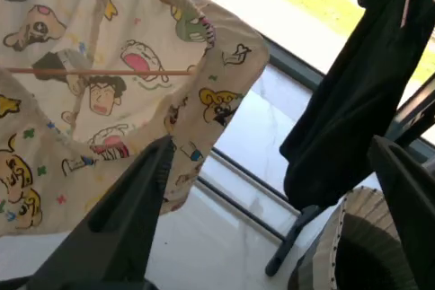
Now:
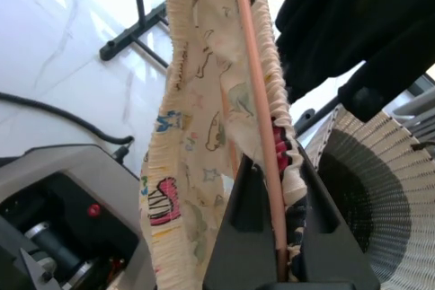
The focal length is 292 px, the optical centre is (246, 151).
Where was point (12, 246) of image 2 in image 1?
out of view
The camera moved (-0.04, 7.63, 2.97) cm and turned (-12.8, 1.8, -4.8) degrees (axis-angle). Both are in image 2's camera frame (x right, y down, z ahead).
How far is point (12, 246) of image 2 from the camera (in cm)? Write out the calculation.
Match in image 1: out of view, so can't triangulate
Estimated depth ≈ 30.2 cm
